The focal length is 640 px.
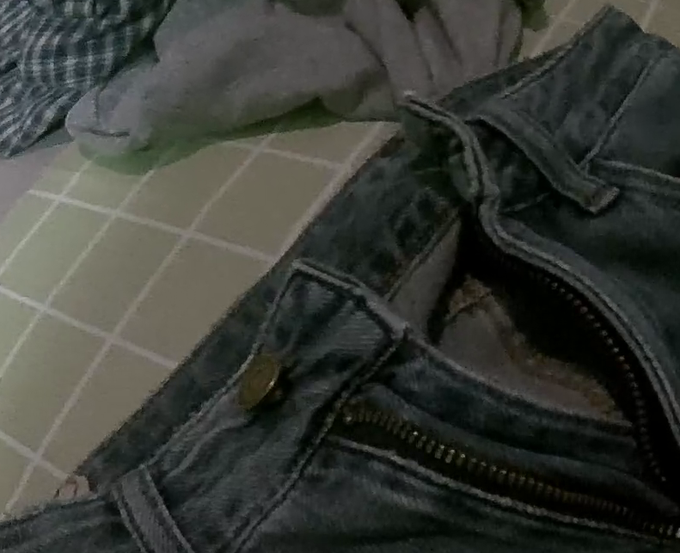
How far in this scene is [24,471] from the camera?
0.181 metres

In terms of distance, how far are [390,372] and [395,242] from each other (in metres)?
0.041

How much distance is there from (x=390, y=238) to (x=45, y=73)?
0.616ft

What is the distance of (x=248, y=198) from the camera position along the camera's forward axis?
0.234 metres

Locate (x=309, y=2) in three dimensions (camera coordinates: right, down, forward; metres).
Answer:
(-0.017, -0.124, 0.269)

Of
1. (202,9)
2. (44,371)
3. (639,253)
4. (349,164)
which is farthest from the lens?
(202,9)

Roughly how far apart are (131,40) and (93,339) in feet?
0.457

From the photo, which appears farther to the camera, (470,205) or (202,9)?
(202,9)

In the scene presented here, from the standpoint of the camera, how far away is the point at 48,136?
0.941 feet

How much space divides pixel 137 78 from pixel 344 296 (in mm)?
170

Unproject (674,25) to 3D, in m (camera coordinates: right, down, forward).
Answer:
(0.163, -0.142, 0.284)

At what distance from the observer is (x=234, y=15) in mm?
266

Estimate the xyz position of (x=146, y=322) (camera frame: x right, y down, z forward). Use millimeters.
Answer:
(-64, 13, 206)

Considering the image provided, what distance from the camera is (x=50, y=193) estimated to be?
26.2 cm

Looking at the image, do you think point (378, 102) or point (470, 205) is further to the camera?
point (378, 102)

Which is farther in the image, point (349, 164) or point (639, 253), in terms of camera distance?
point (349, 164)

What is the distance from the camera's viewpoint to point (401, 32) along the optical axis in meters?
0.255

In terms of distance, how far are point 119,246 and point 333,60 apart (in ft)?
0.361

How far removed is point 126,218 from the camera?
24.0 cm

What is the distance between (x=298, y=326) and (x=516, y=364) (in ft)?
0.187

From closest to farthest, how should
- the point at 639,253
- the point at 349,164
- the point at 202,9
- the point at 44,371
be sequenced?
1. the point at 639,253
2. the point at 44,371
3. the point at 349,164
4. the point at 202,9

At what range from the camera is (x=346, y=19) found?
0.263 metres

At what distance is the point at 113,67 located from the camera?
26.5 cm
